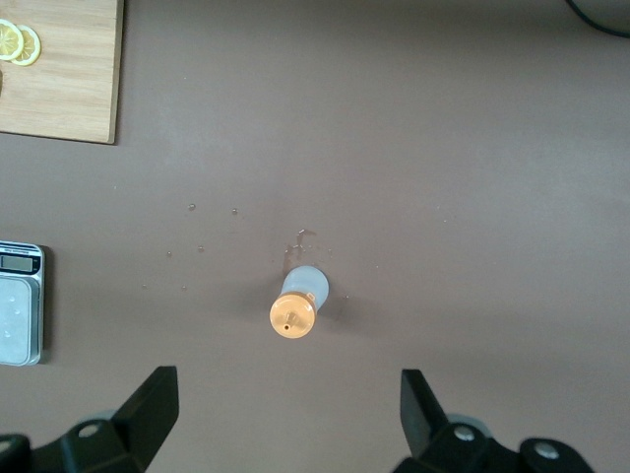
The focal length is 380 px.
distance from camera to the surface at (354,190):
23.1 inches
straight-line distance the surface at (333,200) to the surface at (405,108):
6.8 inches
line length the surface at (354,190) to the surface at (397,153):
3.3 inches
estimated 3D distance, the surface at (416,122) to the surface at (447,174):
3.6 inches
